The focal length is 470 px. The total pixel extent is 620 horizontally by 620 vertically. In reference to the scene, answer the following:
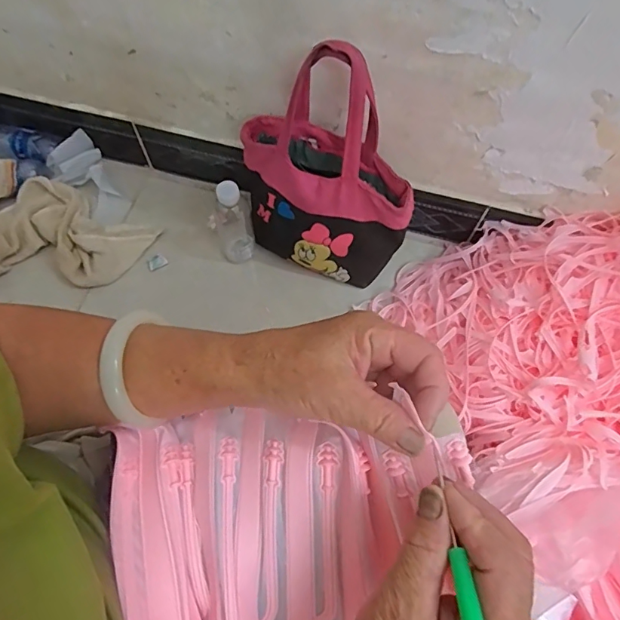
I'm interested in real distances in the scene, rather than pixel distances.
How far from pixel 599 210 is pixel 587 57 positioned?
247 mm

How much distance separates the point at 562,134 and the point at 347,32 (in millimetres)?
301

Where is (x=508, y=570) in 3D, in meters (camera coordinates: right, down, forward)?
(0.081, 0.107, 0.193)

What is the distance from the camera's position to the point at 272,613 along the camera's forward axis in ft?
0.94

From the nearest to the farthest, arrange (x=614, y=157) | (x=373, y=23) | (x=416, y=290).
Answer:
(x=373, y=23) → (x=614, y=157) → (x=416, y=290)

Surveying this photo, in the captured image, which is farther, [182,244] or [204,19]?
[182,244]

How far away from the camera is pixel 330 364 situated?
0.802 ft

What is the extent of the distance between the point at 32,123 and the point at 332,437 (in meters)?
0.85

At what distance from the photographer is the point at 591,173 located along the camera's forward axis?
25.02 inches

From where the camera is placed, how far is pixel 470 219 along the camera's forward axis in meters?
0.77

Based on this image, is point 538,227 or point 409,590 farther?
point 538,227

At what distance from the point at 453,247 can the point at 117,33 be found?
598mm

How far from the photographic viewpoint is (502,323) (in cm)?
66.8

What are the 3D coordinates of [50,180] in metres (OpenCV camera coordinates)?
(-0.449, -0.224, 0.814)

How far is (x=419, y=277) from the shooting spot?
0.79 meters

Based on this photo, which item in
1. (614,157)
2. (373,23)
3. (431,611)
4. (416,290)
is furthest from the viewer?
(416,290)

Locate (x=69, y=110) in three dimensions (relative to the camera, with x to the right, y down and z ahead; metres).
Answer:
(-0.399, -0.332, 0.783)

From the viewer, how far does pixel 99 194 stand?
838 millimetres

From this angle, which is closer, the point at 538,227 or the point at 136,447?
the point at 136,447

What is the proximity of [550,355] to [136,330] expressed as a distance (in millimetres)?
556

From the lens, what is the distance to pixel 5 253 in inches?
30.47

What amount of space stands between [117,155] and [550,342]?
782 millimetres

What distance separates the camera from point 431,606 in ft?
0.66
